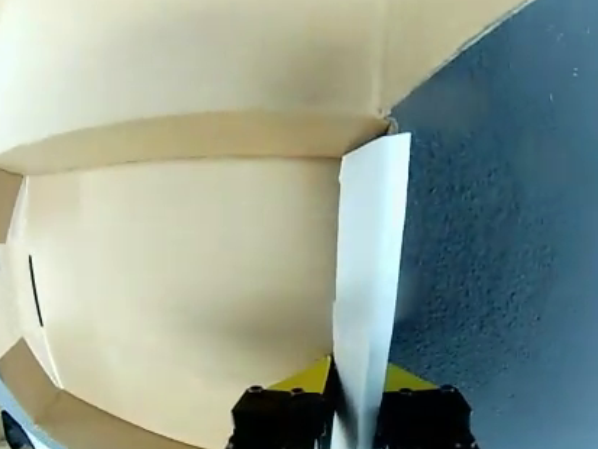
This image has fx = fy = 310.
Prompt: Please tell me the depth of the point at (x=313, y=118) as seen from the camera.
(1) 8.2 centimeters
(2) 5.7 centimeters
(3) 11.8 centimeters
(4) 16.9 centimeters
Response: 1

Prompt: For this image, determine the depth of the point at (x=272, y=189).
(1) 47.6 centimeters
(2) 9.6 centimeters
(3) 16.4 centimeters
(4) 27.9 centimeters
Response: 2

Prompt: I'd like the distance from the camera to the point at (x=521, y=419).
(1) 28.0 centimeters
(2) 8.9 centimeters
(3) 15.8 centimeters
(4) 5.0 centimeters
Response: 2

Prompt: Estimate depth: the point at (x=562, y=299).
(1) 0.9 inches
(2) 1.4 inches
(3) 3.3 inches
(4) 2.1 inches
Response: 3

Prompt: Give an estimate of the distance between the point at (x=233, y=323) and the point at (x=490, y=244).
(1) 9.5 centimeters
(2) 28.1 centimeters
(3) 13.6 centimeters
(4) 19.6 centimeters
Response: 1

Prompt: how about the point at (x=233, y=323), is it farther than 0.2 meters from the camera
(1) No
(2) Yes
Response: 1

